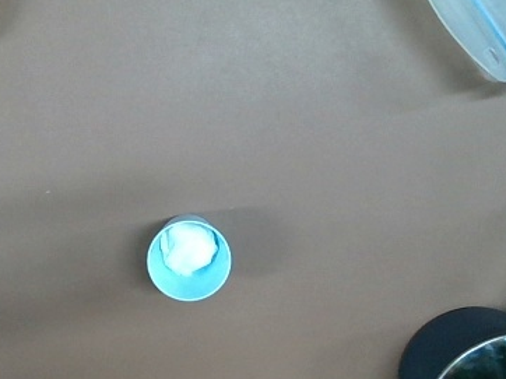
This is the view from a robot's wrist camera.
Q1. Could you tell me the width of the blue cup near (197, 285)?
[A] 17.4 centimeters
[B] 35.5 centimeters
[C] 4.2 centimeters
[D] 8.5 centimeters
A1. D

